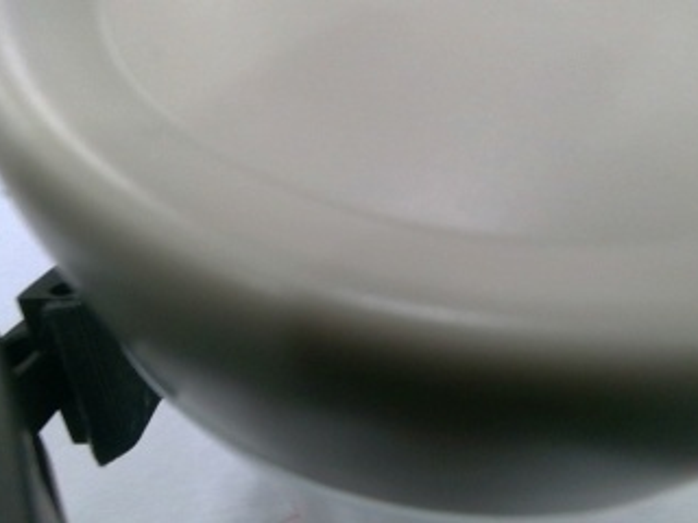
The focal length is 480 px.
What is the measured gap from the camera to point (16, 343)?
0.246 feet

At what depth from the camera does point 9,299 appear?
18.6 centimetres

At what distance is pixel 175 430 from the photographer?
156 mm

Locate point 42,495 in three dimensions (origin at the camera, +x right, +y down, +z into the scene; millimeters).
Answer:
(-31, 24, 51)

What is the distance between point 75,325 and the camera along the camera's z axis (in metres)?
0.071

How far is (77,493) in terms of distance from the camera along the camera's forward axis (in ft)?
0.480

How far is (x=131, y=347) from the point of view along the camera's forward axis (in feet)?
0.259

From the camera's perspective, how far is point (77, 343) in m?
0.072

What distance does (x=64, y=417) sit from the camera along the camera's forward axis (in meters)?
0.077

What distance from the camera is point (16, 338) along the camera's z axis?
7.5 centimetres
